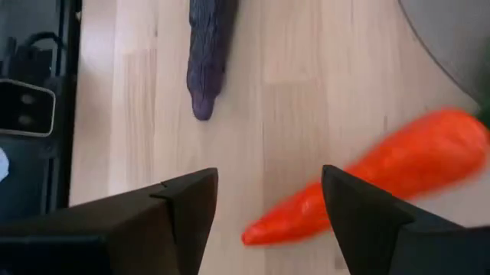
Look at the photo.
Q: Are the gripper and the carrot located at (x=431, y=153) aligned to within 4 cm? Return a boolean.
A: False
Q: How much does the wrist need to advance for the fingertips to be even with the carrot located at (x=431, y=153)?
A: Still 2.7 cm.
